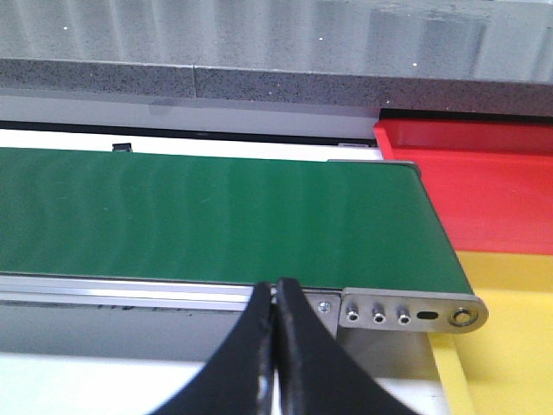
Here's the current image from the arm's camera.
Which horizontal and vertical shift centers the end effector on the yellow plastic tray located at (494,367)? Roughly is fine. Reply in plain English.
Shift 0.14 meters right and 0.13 meters down.
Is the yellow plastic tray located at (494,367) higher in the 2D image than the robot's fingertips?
No.
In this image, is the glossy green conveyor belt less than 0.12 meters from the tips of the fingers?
no
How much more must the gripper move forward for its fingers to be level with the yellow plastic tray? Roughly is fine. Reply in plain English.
0.12 meters along the approach axis.
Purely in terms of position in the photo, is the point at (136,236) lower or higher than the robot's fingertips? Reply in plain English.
In the photo, the point at (136,236) appears higher than the robot's fingertips.
